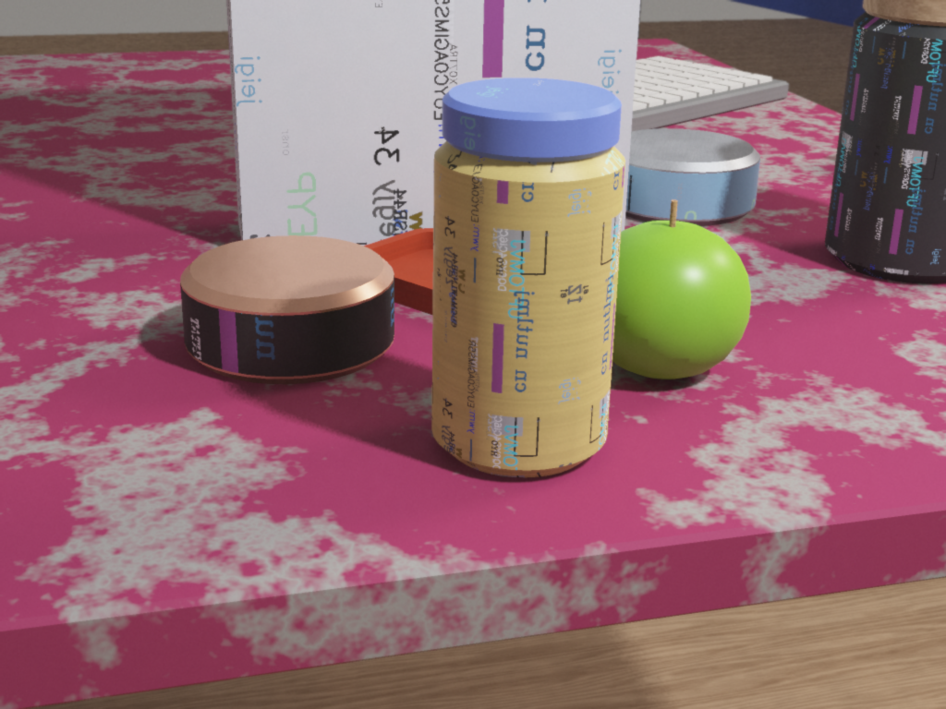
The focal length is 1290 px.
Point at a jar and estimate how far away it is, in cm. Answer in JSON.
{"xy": [525, 272], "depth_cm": 39.8}
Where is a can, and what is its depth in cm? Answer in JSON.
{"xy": [691, 176], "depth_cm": 68.0}
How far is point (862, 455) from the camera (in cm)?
45.2
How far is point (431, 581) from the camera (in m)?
0.381
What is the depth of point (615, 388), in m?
0.500
